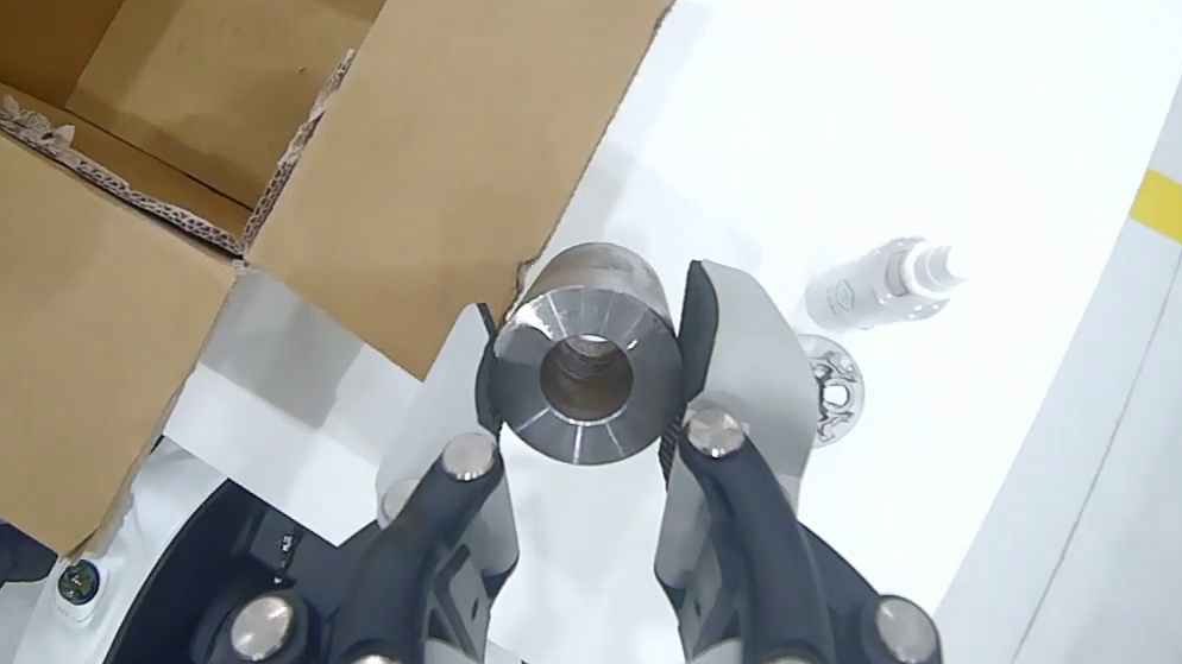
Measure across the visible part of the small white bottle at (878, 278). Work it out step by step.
Physical span ≈ 3.6 cm
Edges: (868, 252), (896, 323)
Apparent span = √((896 − 868)² + (323 − 252)²) = 76 px
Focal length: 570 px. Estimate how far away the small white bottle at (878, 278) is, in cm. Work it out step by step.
Depth = focal length × physical span ÷ apparent span = 570 × 3.6 ÷ 76 = 27.0 cm
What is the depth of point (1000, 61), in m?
0.356
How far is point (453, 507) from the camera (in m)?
0.084
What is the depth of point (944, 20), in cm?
35.9
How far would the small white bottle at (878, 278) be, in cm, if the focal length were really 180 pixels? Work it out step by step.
Depth = focal length × physical span ÷ apparent span = 180 × 3.6 ÷ 76 = 8.5 cm
